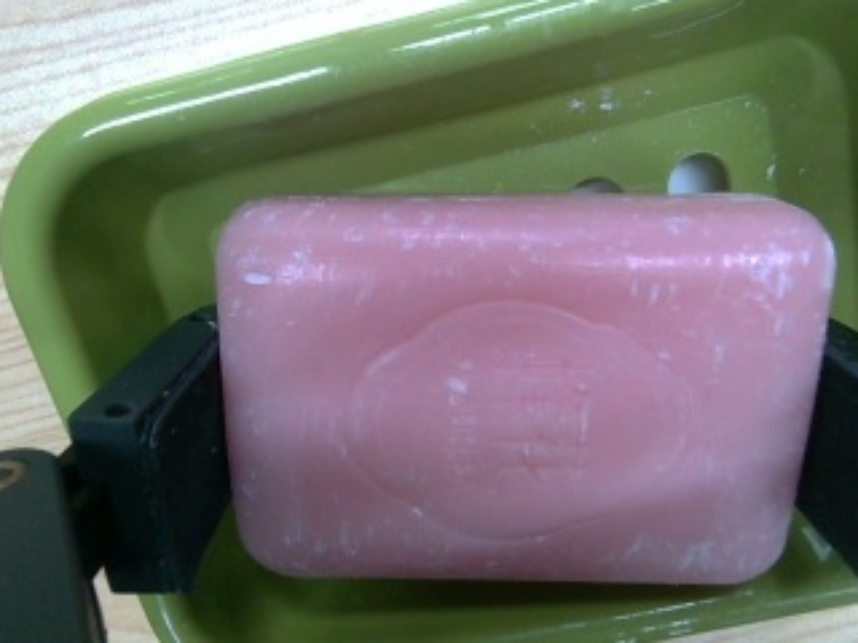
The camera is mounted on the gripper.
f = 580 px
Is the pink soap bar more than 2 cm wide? Yes
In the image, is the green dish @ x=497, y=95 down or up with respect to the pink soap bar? Up
